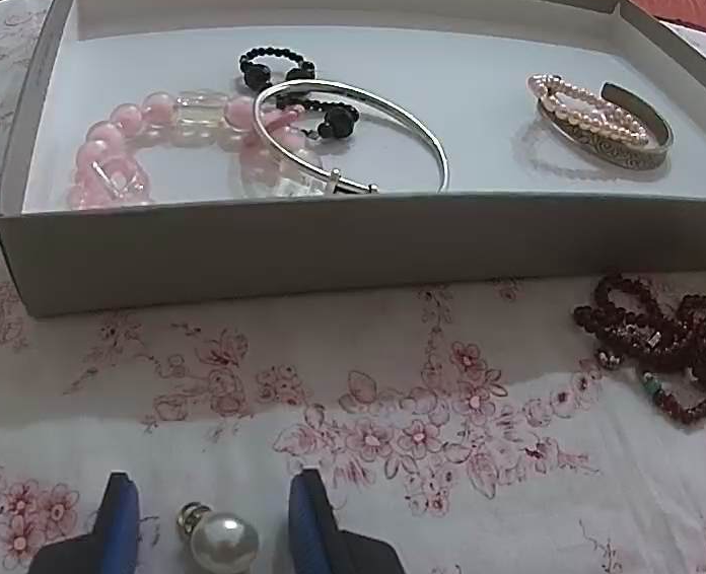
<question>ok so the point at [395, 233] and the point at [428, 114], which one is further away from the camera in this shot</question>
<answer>The point at [428, 114], I'd say.</answer>
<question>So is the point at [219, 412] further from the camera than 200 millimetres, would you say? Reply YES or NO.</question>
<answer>NO</answer>
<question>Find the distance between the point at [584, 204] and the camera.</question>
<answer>It's roughly 164 millimetres from the lens.</answer>
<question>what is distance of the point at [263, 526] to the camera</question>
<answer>About 121 millimetres.</answer>
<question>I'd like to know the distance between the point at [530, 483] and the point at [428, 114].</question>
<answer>Straight line: 157 millimetres.</answer>
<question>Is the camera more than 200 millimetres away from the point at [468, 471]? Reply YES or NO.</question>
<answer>NO</answer>
